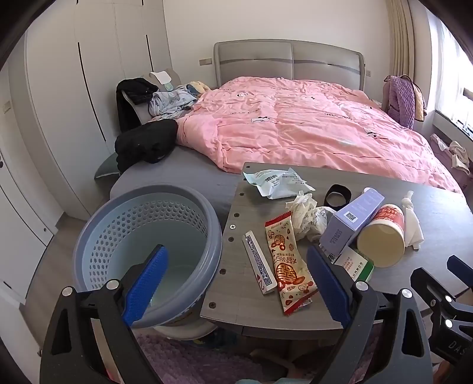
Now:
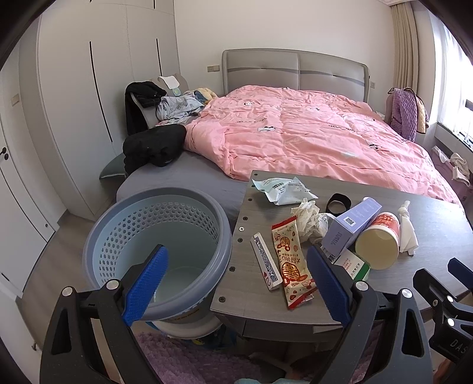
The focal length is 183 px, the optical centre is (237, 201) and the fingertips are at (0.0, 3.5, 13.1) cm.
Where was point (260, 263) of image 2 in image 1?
[253, 264]
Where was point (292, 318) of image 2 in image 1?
[289, 324]
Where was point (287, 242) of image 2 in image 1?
[282, 240]
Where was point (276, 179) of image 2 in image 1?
[269, 171]
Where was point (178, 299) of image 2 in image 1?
[171, 302]
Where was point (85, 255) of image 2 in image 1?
[74, 260]
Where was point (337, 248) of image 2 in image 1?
[337, 247]
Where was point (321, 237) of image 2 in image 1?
[319, 234]
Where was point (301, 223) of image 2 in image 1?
[296, 219]
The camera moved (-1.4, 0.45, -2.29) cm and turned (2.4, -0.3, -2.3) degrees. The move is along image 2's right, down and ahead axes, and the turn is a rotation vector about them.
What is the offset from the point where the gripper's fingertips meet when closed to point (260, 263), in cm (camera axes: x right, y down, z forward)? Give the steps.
In image 1: (253, 264)
Lens distortion: small
Without the rotation = (253, 264) rotated by (-2.4, 0.3, 2.3) degrees = (251, 273)
Disparity in y = 273 - 263 = 10 px
Pixels from centre = 273 - 201 = 72 px
Depth = (focal length * move down - pixels from centre * move ahead) / disparity = (183 * 0.45 - 72 * (-2.29)) / 10 = (82.35 - (-164.88)) / 10 = 247.23 / 10 = 24.7 cm
Right of the camera: about 3.2 cm
Down from the camera: about 8.7 cm
Offset = (right, down, depth) - fingertips = (3.2, 8.7, 24.7) - (0.0, 3.5, 13.1) = (3.2, 5.2, 11.6) cm
Between the fingers? no
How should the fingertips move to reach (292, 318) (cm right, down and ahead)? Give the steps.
In image 1: (289, 324)
Lens distortion: too large to triangulate
Depth: about 18.0 cm
Right of the camera: about 6.7 cm
Down from the camera: about 14.2 cm
Offset = (right, down, depth) - fingertips = (6.7, 14.2, 18.0) - (0.0, 3.5, 13.1) = (6.7, 10.7, 4.9) cm
Between the fingers? no
